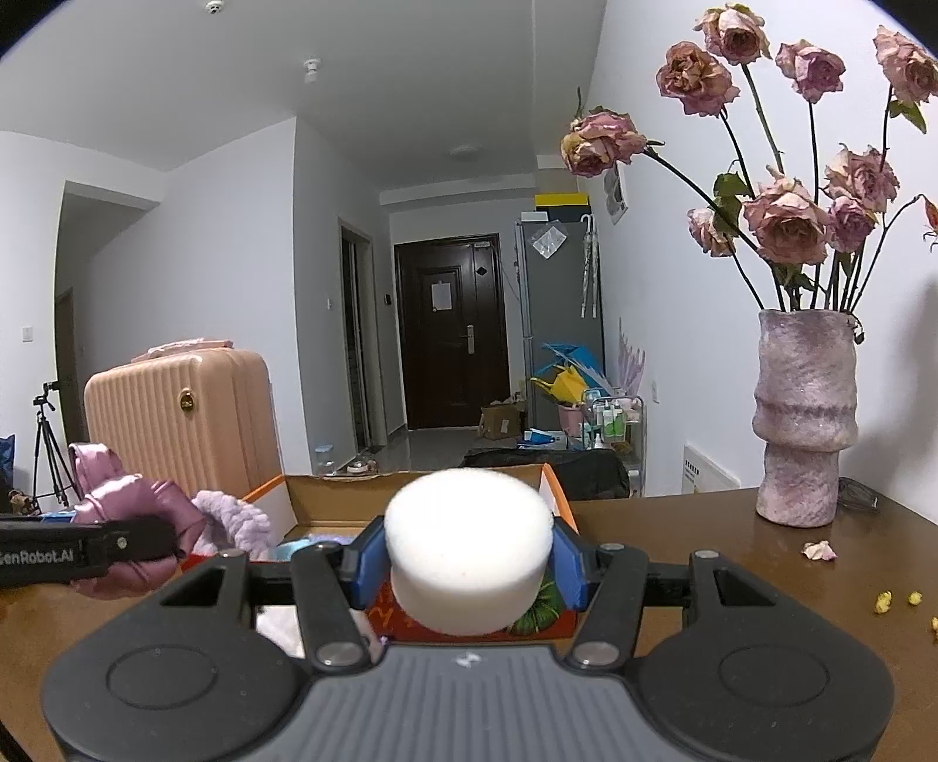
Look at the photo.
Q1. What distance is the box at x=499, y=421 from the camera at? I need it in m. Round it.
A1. Estimated at 4.15m.

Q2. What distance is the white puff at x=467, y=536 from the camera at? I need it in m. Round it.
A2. Estimated at 0.12m.

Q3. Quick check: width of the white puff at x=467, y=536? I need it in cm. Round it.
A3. roughly 4cm

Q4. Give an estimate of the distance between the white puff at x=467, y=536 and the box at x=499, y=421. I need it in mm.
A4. approx 4046mm

